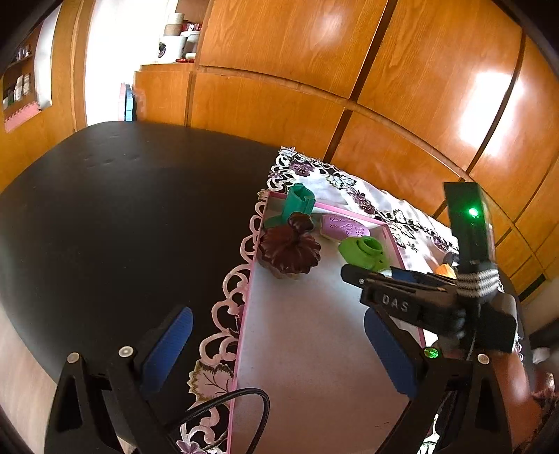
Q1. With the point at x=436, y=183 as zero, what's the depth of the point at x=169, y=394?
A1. -337 millimetres

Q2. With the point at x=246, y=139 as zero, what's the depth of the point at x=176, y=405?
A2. -349 millimetres

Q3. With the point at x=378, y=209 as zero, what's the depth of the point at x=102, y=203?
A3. -166 millimetres

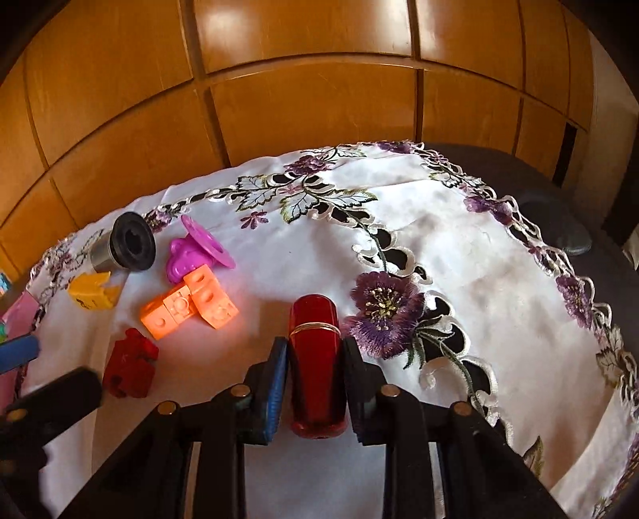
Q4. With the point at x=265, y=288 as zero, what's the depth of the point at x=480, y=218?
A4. 31 millimetres

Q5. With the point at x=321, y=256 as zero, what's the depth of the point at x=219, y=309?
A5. -40 millimetres

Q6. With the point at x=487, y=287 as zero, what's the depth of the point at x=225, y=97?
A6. 156 millimetres

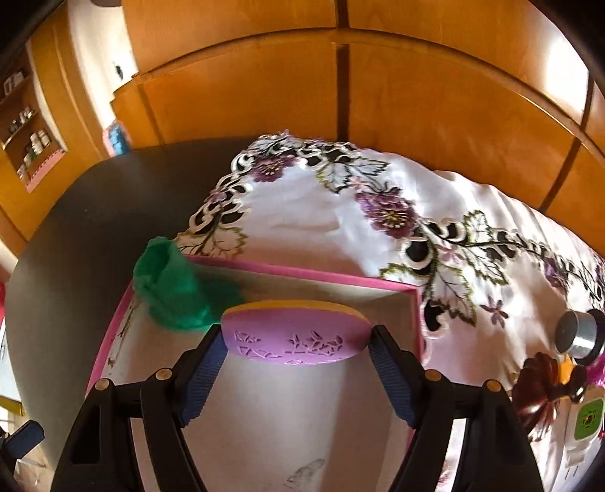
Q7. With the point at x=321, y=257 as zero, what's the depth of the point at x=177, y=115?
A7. 165 millimetres

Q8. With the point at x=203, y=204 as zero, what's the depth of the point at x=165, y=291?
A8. -115 millimetres

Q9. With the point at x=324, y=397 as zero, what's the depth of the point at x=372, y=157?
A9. 134 millimetres

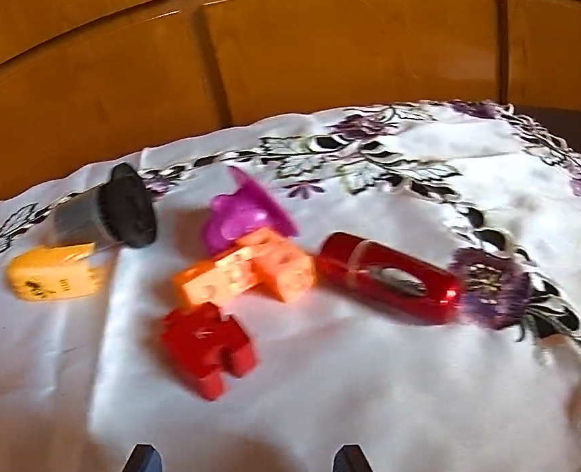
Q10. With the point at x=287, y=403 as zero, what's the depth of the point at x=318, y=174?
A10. 166 millimetres

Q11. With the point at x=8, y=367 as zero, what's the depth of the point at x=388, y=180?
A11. 115 millimetres

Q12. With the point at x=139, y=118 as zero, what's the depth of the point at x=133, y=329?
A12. -274 millimetres

